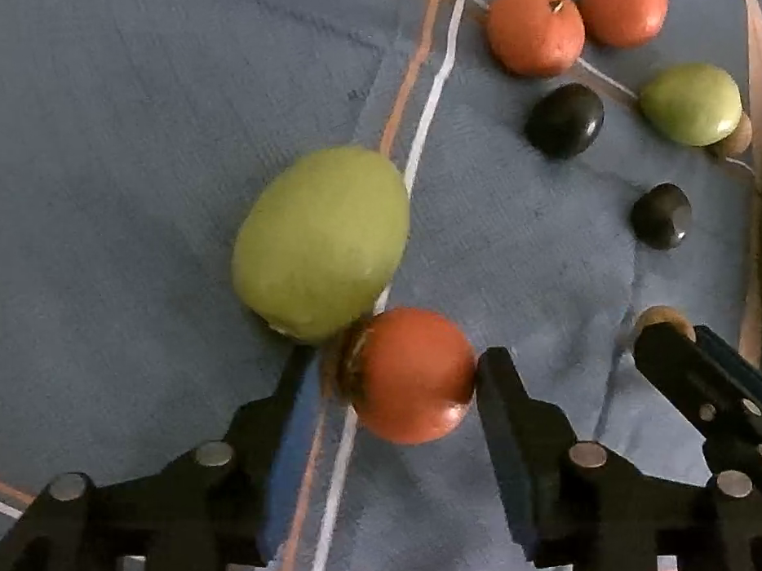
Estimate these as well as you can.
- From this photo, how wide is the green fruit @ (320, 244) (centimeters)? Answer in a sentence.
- The span of the green fruit @ (320, 244) from edge to edge is 3.7 centimeters.
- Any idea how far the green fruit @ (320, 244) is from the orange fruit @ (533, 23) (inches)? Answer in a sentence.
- The straight-line distance between the green fruit @ (320, 244) and the orange fruit @ (533, 23) is 4.1 inches.
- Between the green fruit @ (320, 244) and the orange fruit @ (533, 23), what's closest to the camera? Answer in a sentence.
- In the depth comparison of the green fruit @ (320, 244) and the orange fruit @ (533, 23), the closer one is the green fruit.
